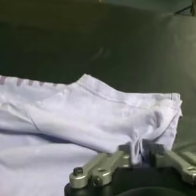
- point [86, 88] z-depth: 29.9 cm
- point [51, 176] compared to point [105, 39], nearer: Point [51, 176]
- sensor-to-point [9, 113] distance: 28.2 cm
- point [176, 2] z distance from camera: 266.1 cm
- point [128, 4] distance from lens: 264.7 cm
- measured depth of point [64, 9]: 55.2 cm
